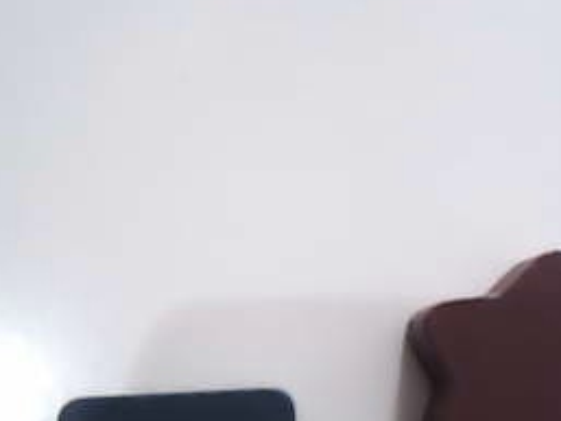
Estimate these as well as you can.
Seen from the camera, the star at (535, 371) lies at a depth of 5.3 inches.
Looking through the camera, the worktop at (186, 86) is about 5.9 inches away.
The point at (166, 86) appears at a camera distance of 5.9 inches.
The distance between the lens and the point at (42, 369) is 5.6 inches.
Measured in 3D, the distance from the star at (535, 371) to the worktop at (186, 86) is 2.5 inches.
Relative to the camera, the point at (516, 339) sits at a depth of 5.3 inches.
